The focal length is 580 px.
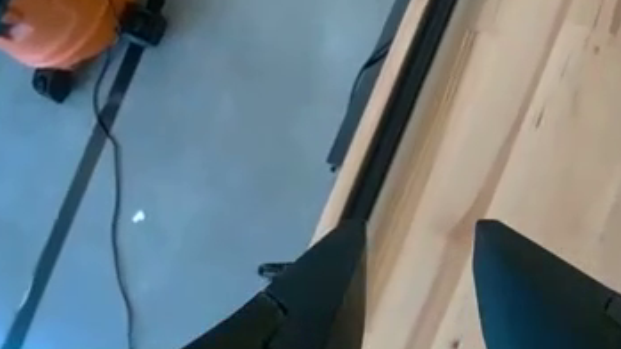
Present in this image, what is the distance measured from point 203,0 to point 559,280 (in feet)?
6.123

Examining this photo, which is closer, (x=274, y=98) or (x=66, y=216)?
(x=274, y=98)

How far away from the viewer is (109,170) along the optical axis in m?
1.910

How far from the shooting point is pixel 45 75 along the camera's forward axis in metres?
1.942

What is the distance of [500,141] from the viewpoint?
0.474 metres

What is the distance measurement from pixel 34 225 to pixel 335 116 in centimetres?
114.8

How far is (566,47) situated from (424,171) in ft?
0.526

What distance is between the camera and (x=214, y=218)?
5.534ft

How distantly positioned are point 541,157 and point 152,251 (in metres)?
1.493

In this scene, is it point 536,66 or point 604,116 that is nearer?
point 604,116

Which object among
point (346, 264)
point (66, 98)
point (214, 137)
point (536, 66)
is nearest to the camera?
point (346, 264)

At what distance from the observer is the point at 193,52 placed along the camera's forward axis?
5.940ft

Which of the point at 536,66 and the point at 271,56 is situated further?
the point at 271,56

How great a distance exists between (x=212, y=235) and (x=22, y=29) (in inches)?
30.50

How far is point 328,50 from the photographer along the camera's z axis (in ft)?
5.163

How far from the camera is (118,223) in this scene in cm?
185.7

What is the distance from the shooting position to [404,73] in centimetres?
50.9

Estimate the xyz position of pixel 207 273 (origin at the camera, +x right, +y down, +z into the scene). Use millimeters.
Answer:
(-283, 274, 1671)

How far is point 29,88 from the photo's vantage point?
2.152 m

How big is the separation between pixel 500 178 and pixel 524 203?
1.11 inches

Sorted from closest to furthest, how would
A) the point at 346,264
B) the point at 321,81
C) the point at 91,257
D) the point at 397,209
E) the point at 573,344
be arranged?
the point at 573,344
the point at 346,264
the point at 397,209
the point at 321,81
the point at 91,257

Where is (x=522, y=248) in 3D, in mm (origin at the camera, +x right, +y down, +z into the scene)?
(34, 12, 89)

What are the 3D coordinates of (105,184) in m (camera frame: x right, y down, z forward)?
(-0.640, 0.028, 1.909)
